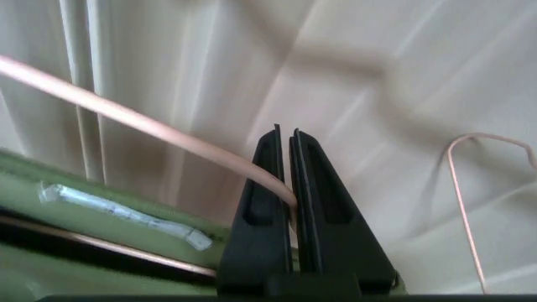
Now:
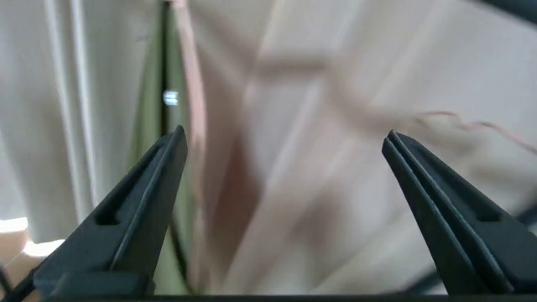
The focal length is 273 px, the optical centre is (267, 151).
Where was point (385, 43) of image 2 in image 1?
[460, 52]
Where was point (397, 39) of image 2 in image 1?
[477, 48]
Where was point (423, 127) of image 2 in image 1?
[478, 148]
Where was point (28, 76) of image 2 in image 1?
[33, 46]
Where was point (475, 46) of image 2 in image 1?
out of view
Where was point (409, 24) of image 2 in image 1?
[497, 33]
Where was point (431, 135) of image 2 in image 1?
[485, 157]
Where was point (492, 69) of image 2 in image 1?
out of view
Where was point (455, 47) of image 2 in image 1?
out of view
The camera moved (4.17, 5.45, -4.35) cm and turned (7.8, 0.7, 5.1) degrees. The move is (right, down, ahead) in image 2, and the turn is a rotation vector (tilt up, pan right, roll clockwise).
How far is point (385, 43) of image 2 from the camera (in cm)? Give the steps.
Match in image 1: (460, 52)
Lens distortion: small
Without the rotation = (460, 52) rotated by (-7.8, -0.7, -5.1) degrees = (440, 77)
Shift in x = 440 - 385 = 55 px
Pixels from centre = 440 - 267 = 173 px
Depth = (focal length * move right - pixels from centre * move ahead) / shift = (273 * 4.17 - 173 * (-4.35)) / 55 = (1138.41 - (-752.55)) / 55 = 1890.96 / 55 = 34.4 cm
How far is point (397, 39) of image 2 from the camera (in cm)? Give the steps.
Match in image 1: (477, 48)
Lens distortion: small
Without the rotation = (477, 48) rotated by (-7.8, -0.7, -5.1) degrees = (455, 72)
Shift in x = 455 - 397 = 58 px
Pixels from centre = 455 - 267 = 188 px
Depth = (focal length * move right - pixels from centre * move ahead) / shift = (273 * 4.17 - 188 * (-4.35)) / 58 = (1138.41 - (-817.8)) / 58 = 1956.21 / 58 = 33.7 cm
